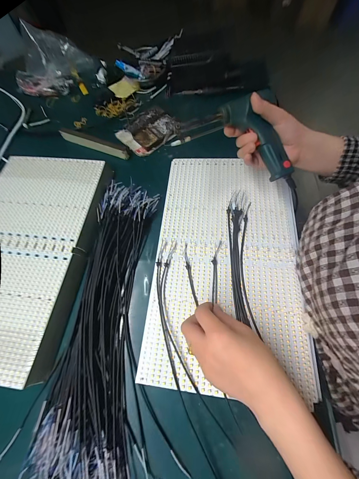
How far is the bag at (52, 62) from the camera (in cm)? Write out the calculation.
Endpoints: (16, 73), (95, 73)
Real size: about 23.9 cm
Size in pixels = 95 - 16 = 79 px
Focal length: about 200 px
Depth = focal length * real size / size in pixels = 200 * 23.9 / 79 = 60.5 cm
